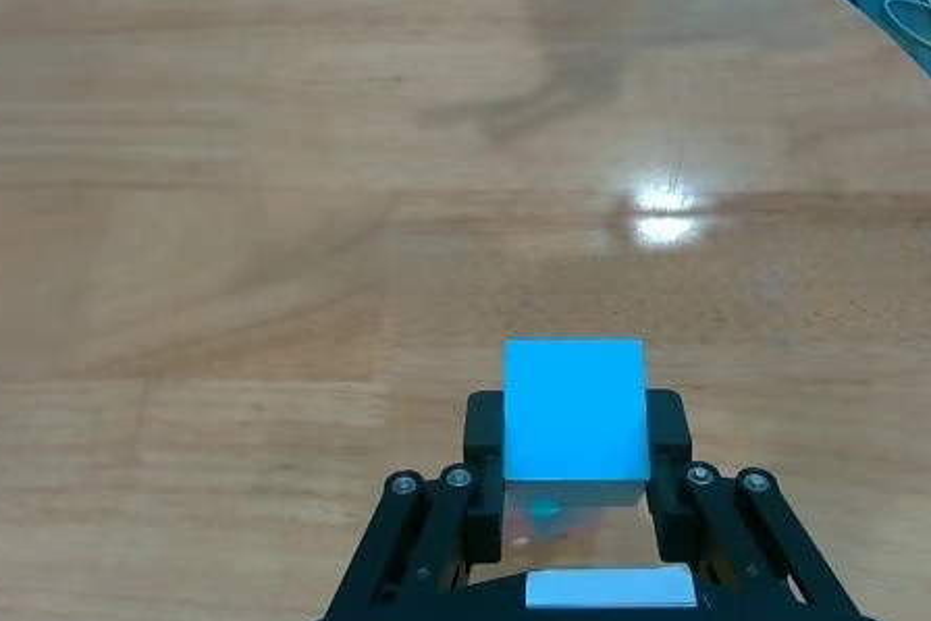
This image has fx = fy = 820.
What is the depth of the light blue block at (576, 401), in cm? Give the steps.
True span ≈ 3.0 cm
Endpoints: (576, 339), (576, 480)
Span in pixels = 480 - 339 = 141 px
Distance = focal length * true span / span in pixels = 820 * 3.0 / 141 = 17.4 cm
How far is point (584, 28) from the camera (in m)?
0.354
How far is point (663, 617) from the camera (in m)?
0.101
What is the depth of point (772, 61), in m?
0.343
